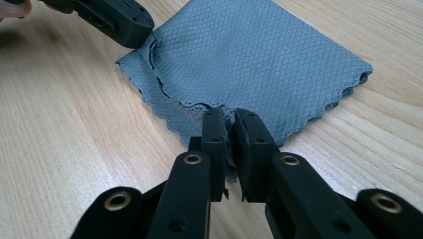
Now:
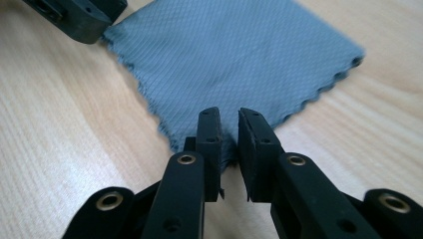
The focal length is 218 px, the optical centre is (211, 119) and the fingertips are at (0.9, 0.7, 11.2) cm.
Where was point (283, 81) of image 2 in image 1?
[289, 98]
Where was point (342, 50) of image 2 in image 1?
[349, 64]
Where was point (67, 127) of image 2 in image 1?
[78, 152]
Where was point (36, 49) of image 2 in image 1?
[56, 80]
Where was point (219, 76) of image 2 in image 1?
[225, 97]
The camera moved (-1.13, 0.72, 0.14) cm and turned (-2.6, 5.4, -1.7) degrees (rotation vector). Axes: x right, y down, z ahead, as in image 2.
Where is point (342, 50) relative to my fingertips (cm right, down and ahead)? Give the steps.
Match in image 1: (349, 64)
Lens distortion: small
With the camera's turn undone = (349, 64) rotated by (2.6, -5.4, 1.7) degrees = (325, 60)
Parallax in x = 325 − 342 = -17 px
Pixels from centre = 325 − 211 = 114 px
Depth = (focal length × move right − pixels from centre × move ahead) ÷ parallax = (218 × (-1.13) − 114 × 0.14) ÷ (-17) = (-246.34 − 15.96) ÷ (-17) = -262.3 ÷ (-17) = 15.4 cm
Right of the camera ≈ 9.4 cm
Down from the camera ≈ -5.0 cm
Offset = (right, down, depth) − fingertips = (9.4, -5.0, 15.4) − (0.9, 0.7, 11.2) = (8.5, -5.7, 4.2) cm
Between the fingers? no
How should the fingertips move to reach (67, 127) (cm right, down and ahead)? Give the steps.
Match in image 1: (78, 152)
Lens distortion: small
With the camera's turn undone = (78, 152) rotated by (2.6, -5.4, 1.7) degrees = (48, 139)
Parallax in x = 48 − 67 = -19 px
Pixels from centre = 48 − 211 = -163 px
Depth = (focal length × move right − pixels from centre × move ahead) ÷ parallax = (218 × (-1.13) − (-163) × 0.14) ÷ (-19) = (-246.34 − (-22.82)) ÷ (-19) = -223.52 ÷ (-19) = 11.8 cm
Right of the camera = (x − centre x) × depth ÷ focal length = (67 − 211) × 11.8 ÷ 218 = -7.8 cm
Down from the camera = (y − centre y) × depth ÷ focal length = (127 − 119) × 11.8 ÷ 218 = 0.4 cm
Offset = (right, down, depth) − fingertips = (-7.8, 0.4, 11.8) − (0.9, 0.7, 11.2) = (-8.7, -0.3, 0.6) cm
Between the fingers? no
